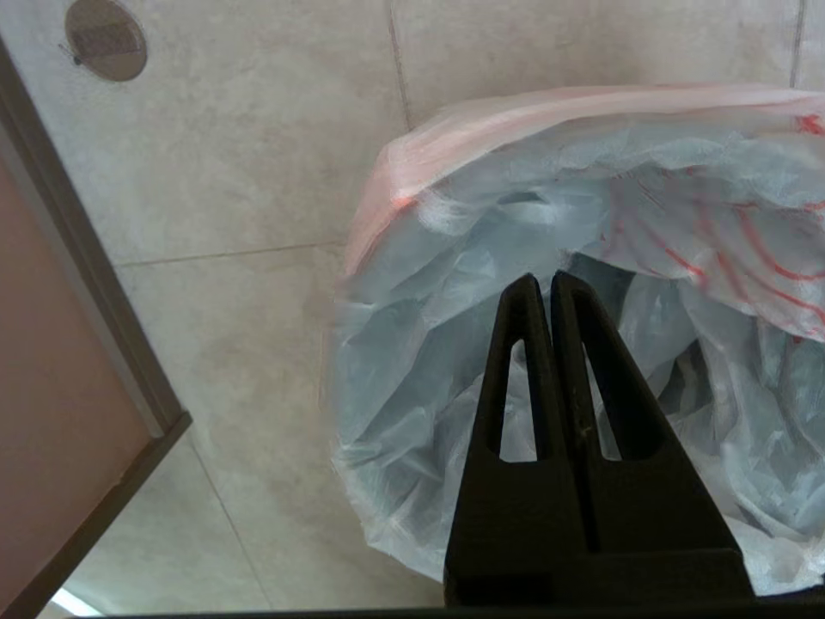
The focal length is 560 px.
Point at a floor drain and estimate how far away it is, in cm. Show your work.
Position in the image: (106, 39)
Endpoints: (67, 41), (146, 41)
Size in pixels = 146 − 67 = 79 px
Real size ≈ 6.3 cm
Distance from the camera = focal length × real size / size in pixels = 560 × 6.3 / 79 = 44.7 cm
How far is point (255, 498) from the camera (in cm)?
66.0
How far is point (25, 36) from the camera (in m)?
0.436
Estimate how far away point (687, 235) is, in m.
0.267
